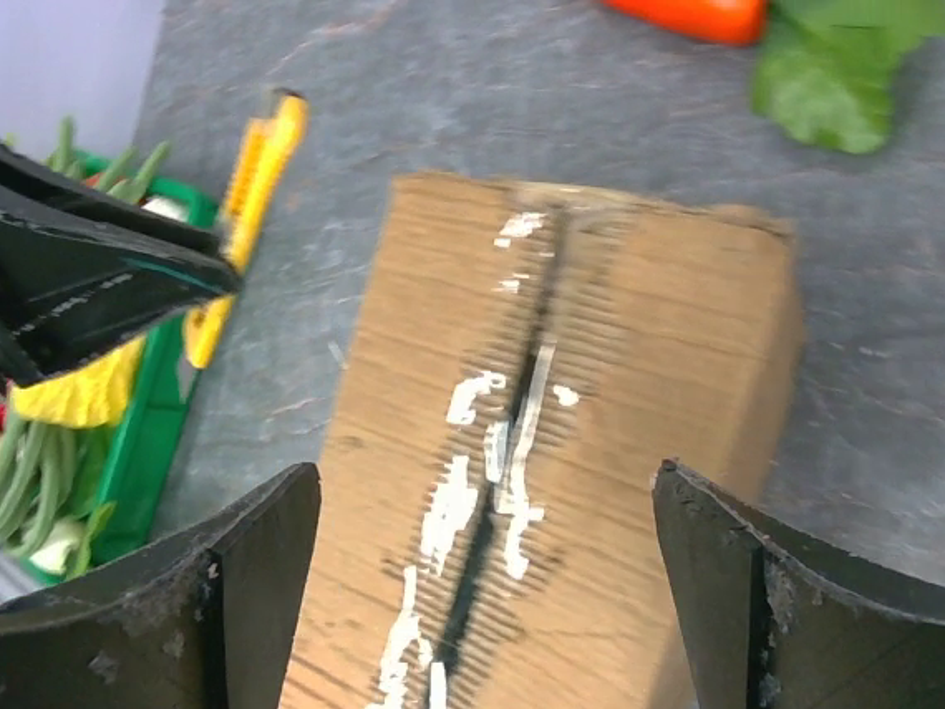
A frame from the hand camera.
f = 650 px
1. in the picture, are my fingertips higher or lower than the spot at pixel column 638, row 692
Higher.
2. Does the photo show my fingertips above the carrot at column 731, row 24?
No.
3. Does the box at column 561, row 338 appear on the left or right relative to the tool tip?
Right.
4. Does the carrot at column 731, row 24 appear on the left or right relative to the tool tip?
Right.
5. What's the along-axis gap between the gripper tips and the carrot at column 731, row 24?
0.295 m.
